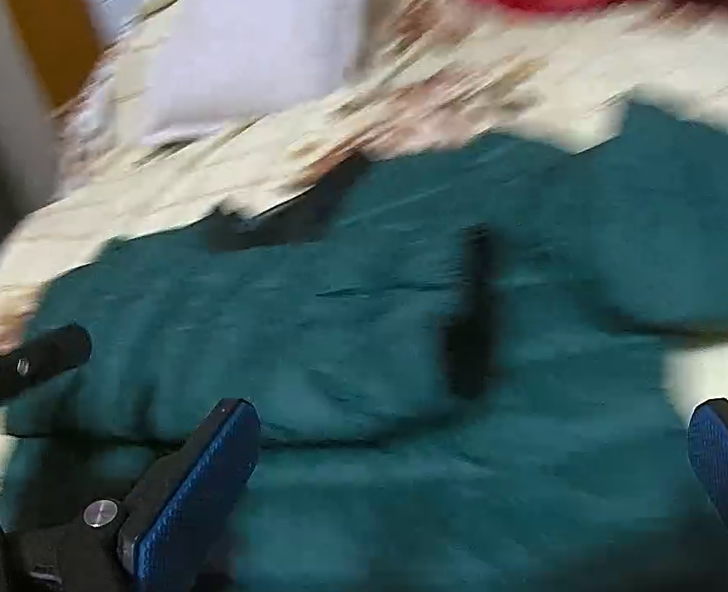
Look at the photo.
depth of point (229, 239) relative to point (116, 334), how much more
A rough figure will do. Reply in plain English. 120 mm behind.
depth of point (33, 235) relative to point (671, 199), how much more
A rough figure will do. Reply in plain English. 493 mm behind.
depth of point (429, 218) relative to point (109, 534), how much more
A rough figure will do. Reply in plain English. 264 mm behind.
distance from camera to point (337, 416)? A rough figure will do. Reply in plain English. Looks like 217 mm.
So how far is point (229, 239) from point (116, 334)? A rough figure will do. Reply in plain English. I get 144 mm.
